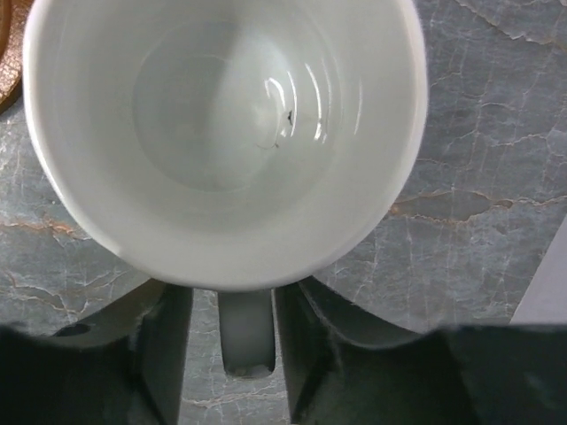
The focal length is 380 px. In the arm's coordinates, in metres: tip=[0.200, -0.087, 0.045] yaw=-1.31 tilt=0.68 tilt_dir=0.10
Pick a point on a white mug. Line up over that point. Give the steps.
White mug: at (227, 112)
Where the gripper would land: (233, 256)
Offset right in the picture ≈ -0.002 m
Offset up in the picture ≈ 0.054 m
Picture right, in the arm's axes = (cos(yaw), sin(yaw)) = (cos(-1.31), sin(-1.31)) = (0.258, -0.966)
Picture up, in the arm's axes = (-sin(yaw), cos(yaw)) = (0.966, 0.258)
Move = offset right × picture right + offset up × picture up = -0.002 × (0.258, -0.966) + 0.054 × (0.966, 0.258) = (0.052, 0.016) m
Goal = tip + move = (0.200, -0.087) + (0.052, 0.016) = (0.252, -0.071) m
Distance to move = √(0.052² + 0.016²) = 0.054 m
Lined up before the move (within 0.02 m)? 0.054 ≥ 0.02, so no
